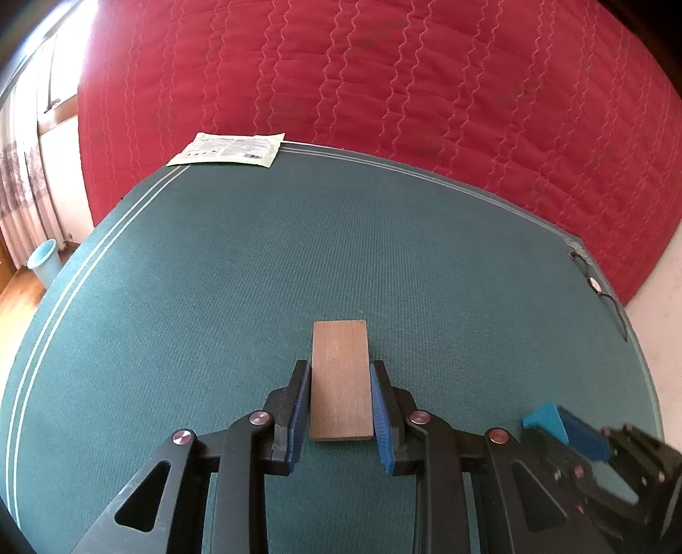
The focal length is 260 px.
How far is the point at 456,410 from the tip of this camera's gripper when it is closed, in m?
0.072

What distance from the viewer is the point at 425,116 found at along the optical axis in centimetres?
31.2

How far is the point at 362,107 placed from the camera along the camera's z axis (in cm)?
31.1

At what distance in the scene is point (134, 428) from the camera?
89mm

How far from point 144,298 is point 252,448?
0.136 meters

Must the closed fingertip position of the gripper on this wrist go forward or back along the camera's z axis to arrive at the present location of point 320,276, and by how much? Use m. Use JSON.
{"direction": "forward", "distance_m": 0.047}

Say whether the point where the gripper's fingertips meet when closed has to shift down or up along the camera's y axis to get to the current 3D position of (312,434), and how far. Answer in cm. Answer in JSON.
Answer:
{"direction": "down", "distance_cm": 2.2}

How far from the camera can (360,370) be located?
0.118 meters

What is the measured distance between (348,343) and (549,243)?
1.281ft

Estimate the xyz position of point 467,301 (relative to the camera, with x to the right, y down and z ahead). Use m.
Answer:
(0.099, 0.002, 0.190)

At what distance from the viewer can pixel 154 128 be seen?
1.034 feet

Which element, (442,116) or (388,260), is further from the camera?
(442,116)

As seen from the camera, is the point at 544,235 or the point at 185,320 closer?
the point at 185,320

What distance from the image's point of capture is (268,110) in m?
0.317

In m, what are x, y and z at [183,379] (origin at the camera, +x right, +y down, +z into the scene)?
(-0.083, 0.042, 0.114)

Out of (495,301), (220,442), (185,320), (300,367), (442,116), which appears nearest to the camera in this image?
(220,442)

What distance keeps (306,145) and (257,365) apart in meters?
0.334

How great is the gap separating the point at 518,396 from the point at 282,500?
0.520 ft

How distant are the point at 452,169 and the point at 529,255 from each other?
193mm

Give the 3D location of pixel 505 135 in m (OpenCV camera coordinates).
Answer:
(0.266, -0.265, 0.304)

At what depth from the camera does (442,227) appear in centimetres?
25.3

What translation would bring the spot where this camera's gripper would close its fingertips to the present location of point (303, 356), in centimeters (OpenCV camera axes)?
(-2.0, -0.4, 0.8)

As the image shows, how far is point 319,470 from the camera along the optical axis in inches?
3.98

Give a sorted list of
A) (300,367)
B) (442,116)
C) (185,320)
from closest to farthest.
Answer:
(300,367)
(185,320)
(442,116)

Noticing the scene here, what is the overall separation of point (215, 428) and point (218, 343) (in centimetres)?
4.7

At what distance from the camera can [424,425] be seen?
0.073 m

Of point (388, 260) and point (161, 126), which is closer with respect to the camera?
point (388, 260)
